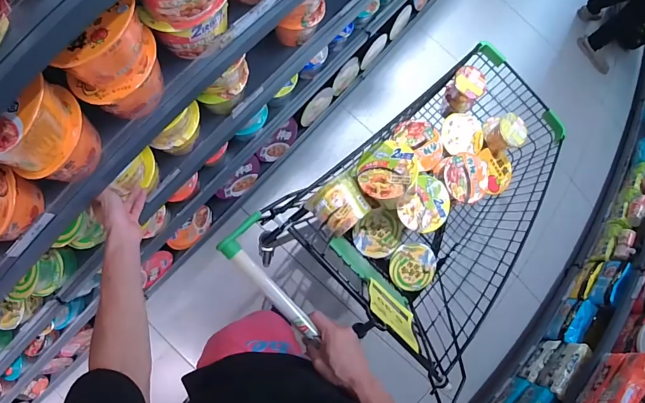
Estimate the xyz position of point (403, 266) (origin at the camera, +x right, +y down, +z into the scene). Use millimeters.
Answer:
(223, 177, 1053)

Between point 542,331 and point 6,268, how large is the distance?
1839mm

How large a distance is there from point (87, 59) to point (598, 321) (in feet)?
6.225

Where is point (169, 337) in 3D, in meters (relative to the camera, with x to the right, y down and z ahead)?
(-0.566, 0.537, 1.378)

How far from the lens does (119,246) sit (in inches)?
20.66

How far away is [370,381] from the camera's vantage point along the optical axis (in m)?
0.552

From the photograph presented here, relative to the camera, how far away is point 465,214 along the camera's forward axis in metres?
1.180

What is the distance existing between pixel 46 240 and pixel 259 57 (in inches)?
22.45

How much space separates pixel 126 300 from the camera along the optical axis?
479mm

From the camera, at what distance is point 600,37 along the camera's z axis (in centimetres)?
177.0

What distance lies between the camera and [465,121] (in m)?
1.087

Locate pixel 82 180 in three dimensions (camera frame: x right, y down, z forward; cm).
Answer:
(-34.7, -2.4, 49.7)

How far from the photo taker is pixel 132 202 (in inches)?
26.39

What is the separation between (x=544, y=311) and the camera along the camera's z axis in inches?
62.40

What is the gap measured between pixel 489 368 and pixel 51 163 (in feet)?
5.874

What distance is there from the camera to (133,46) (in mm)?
391
